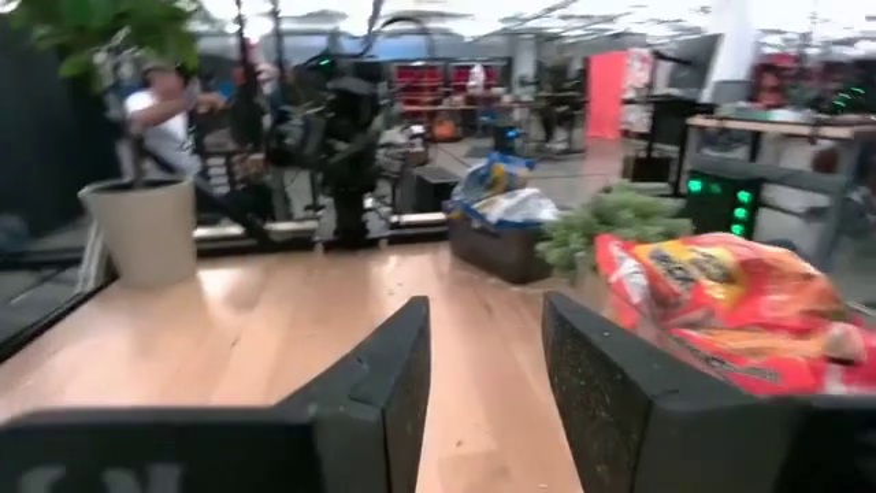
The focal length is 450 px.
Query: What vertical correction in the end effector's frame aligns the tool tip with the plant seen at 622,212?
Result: Down 6.9cm.
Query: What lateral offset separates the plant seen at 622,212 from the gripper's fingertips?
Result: Right 17.5cm.
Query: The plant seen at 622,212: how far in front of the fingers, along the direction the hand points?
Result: Roughly 33.5cm.
